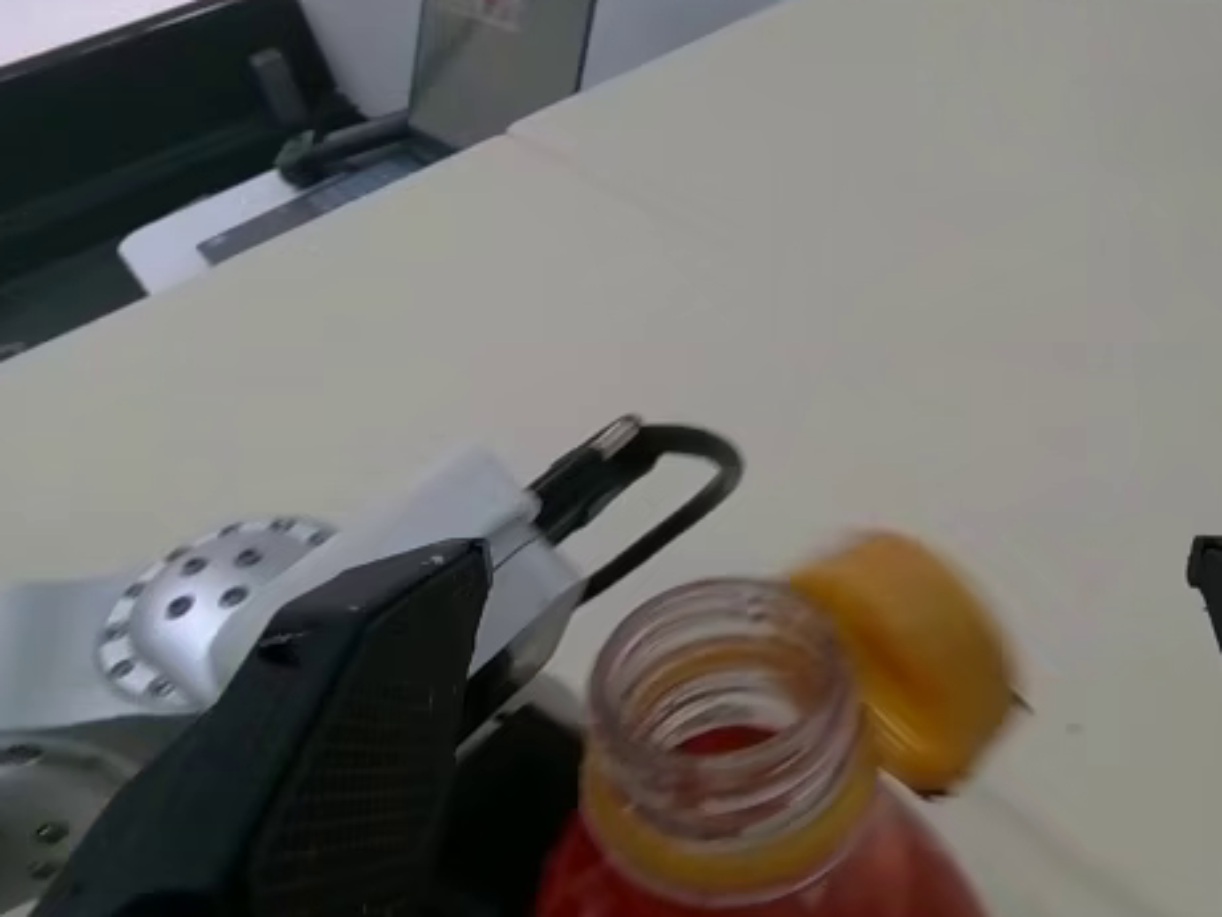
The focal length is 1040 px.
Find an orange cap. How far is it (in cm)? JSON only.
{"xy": [902, 661], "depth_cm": 11.6}
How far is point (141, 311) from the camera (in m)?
0.676
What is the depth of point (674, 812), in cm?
10.6
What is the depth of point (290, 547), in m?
0.229
